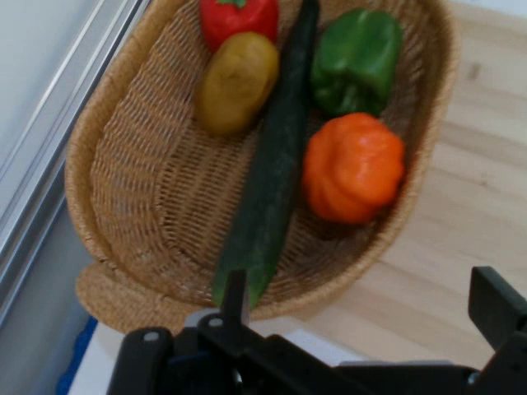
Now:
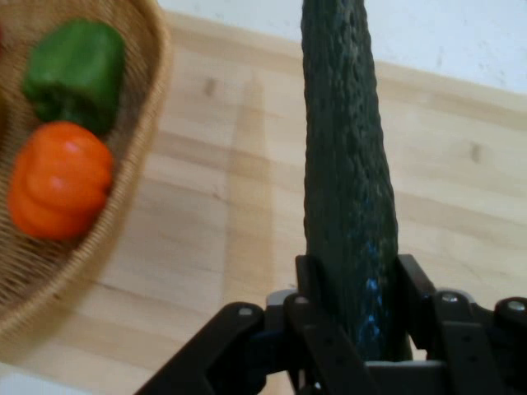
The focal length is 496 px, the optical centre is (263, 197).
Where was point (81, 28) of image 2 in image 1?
[372, 16]
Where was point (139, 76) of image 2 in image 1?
[413, 63]
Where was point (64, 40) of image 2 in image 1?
[357, 28]
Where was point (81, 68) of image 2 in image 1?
[373, 54]
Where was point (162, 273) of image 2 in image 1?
[429, 255]
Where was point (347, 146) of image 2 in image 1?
out of view
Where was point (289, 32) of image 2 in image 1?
out of view
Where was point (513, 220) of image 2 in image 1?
out of view
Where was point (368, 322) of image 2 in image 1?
out of view
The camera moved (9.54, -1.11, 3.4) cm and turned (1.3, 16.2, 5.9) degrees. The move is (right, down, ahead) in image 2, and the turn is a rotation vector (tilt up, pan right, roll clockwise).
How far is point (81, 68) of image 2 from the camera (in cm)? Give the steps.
In image 1: (373, 54)
Lens distortion: small
Corrected for the turn = (373, 54) rotated by (-1.3, -16.2, -5.9) degrees = (217, 65)
Parallax in x = 217 - 81 = 136 px
Pixels from centre = 217 - 263 = -46 px
Depth = (focal length × move right - pixels from centre × move ahead) / parallax = (496 × 9.54 - (-46) × 3.4) / 136 = (4731.84 - (-156.4)) / 136 = 4888.24 / 136 = 35.9 cm
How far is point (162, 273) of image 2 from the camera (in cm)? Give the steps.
In image 1: (429, 255)
Lens distortion: small
Corrected for the turn = (429, 255) rotated by (-1.3, -16.2, -5.9) degrees = (289, 254)
Parallax in x = 289 - 162 = 127 px
Pixels from centre = 289 - 263 = 26 px
Depth = (focal length × move right - pixels from centre × move ahead) / parallax = (496 × 9.54 - 26 × 3.4) / 127 = (4731.84 - 88.4) / 127 = 4643.44 / 127 = 36.6 cm
